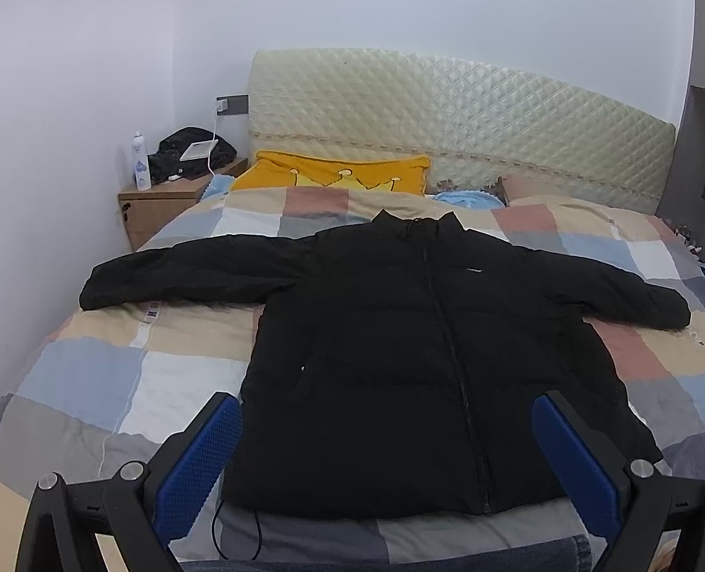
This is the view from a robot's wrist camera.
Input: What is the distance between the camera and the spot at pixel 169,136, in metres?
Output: 1.367 m
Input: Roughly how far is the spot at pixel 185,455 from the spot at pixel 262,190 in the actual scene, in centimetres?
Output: 101.6 cm
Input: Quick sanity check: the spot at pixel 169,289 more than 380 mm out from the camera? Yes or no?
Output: yes
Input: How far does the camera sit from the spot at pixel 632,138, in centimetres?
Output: 97.2 cm
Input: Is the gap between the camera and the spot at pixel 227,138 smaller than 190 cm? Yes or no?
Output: yes
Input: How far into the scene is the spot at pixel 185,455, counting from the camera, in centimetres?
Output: 7.8 cm
